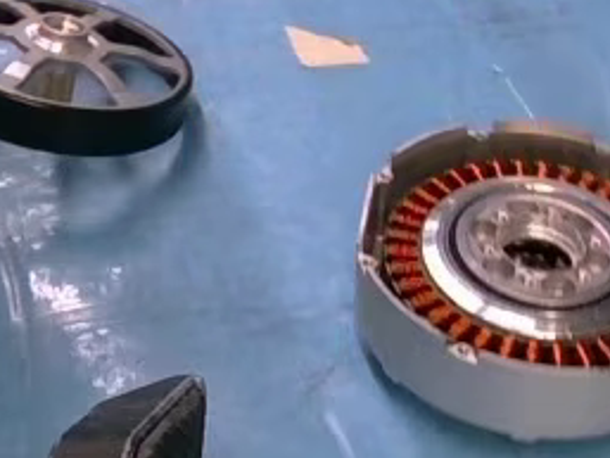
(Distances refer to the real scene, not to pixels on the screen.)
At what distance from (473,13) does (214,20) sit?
0.324 feet

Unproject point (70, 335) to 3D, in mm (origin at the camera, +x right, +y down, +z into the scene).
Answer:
(-60, 28, 239)

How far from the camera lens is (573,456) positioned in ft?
0.71

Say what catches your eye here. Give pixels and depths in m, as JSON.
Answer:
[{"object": "flat spoked rotor", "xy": [55, 67], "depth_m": 0.291}]

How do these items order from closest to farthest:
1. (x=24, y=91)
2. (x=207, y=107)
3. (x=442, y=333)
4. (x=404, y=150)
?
(x=442, y=333), (x=404, y=150), (x=24, y=91), (x=207, y=107)

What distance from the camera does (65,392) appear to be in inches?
8.86

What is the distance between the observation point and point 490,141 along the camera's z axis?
0.25m

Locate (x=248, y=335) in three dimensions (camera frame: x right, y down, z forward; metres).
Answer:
(-0.015, 0.028, 0.240)

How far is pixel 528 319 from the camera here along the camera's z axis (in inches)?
8.39

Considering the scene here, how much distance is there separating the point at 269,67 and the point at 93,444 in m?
0.27

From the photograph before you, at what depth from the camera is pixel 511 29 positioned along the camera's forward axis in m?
0.36

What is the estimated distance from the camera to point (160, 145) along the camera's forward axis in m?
0.30

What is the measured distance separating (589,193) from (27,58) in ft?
0.55

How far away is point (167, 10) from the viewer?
36.0cm

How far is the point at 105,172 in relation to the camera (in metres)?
0.29

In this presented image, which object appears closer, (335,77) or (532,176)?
(532,176)

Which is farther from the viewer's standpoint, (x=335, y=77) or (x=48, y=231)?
(x=335, y=77)

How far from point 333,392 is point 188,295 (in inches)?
1.96
